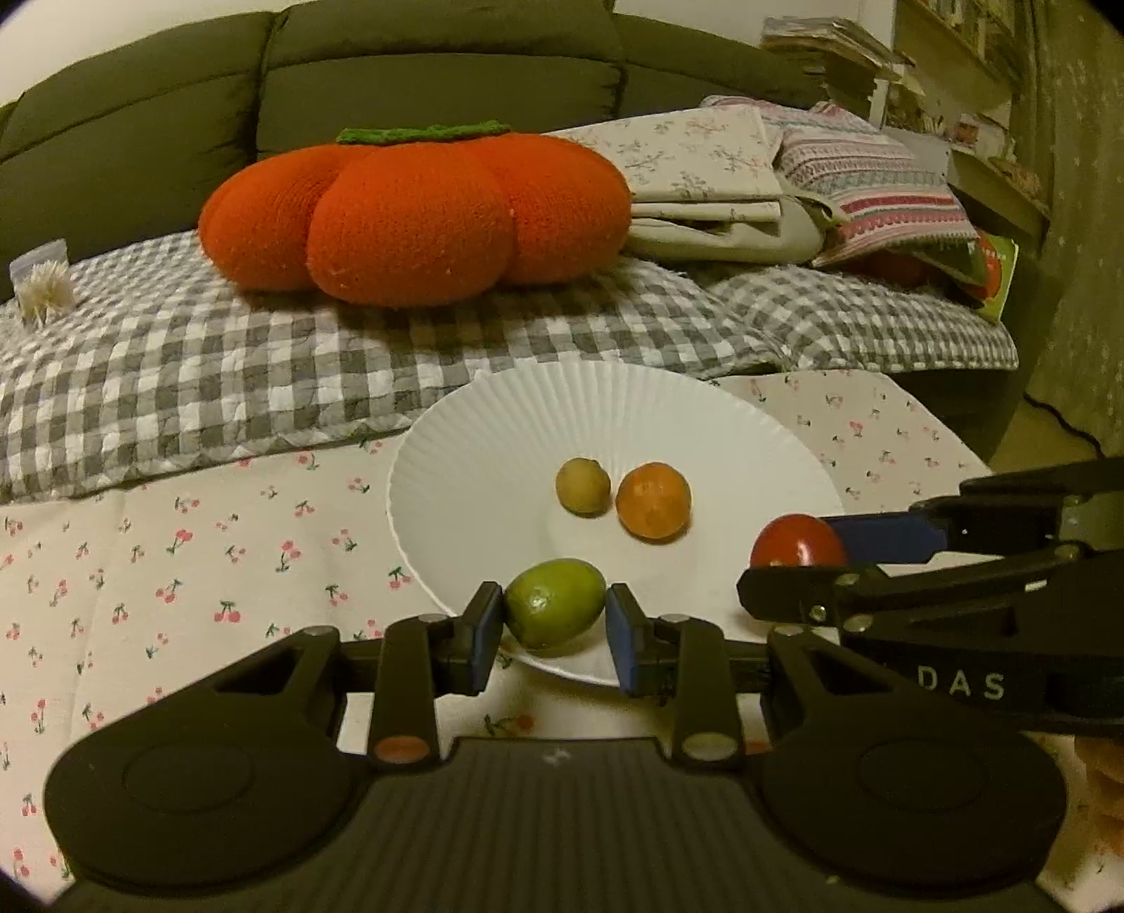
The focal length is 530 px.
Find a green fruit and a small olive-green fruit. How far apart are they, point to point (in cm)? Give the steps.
Green fruit: at (556, 602), depth ≈ 14.7 cm
Small olive-green fruit: at (582, 487), depth ≈ 25.8 cm
Gap across the image ≈ 3.3 cm
Depth gap = 25.8 - 14.7 = 11.1 cm
Total distance = sqrt(gap across the image^2 + depth gap^2) = sqrt(3.3^2 + 11.1^2) = 11.6 cm
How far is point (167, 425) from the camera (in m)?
0.255
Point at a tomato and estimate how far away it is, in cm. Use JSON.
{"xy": [798, 541], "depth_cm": 16.2}
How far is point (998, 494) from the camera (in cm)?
12.8
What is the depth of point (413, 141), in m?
0.327
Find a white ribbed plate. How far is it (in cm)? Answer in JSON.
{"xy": [492, 415], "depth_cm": 28.4}
